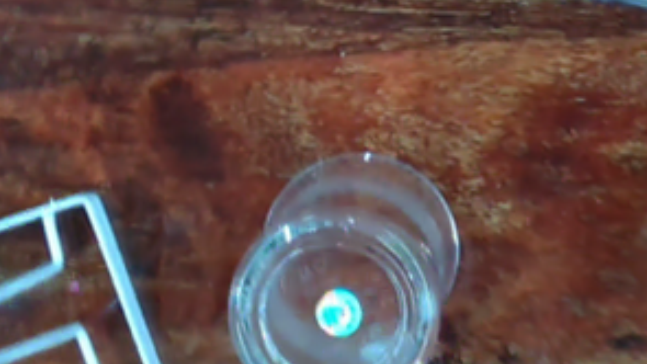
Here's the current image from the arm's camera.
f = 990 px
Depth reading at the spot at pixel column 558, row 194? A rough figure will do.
46 centimeters
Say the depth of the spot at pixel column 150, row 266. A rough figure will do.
48 centimeters
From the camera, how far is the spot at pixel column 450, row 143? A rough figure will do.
46 centimeters
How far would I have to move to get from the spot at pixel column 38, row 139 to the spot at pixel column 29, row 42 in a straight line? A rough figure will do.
5 centimeters
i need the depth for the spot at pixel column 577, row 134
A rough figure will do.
45 centimeters
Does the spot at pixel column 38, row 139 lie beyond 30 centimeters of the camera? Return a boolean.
True
